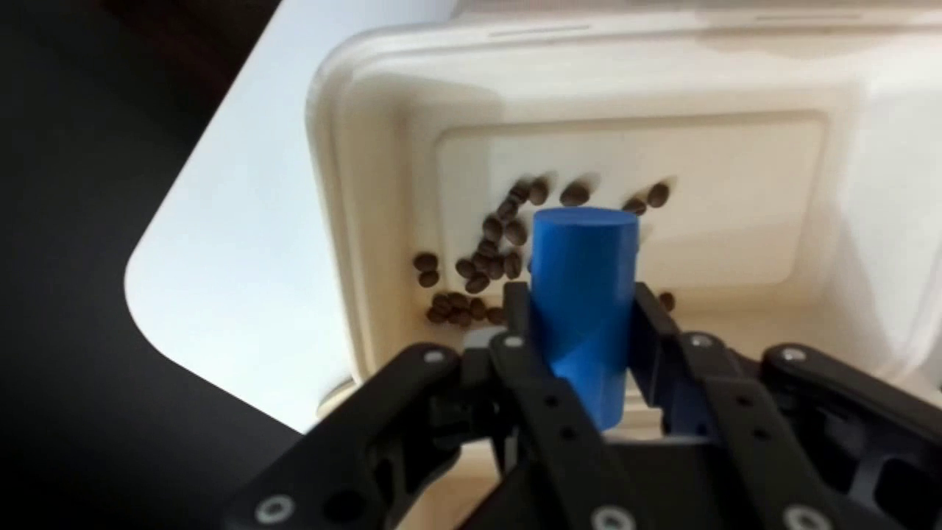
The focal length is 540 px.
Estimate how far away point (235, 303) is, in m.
0.26
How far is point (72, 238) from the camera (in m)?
0.51
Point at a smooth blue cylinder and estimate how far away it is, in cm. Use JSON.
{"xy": [583, 236], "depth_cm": 14.3}
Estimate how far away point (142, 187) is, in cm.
48.9
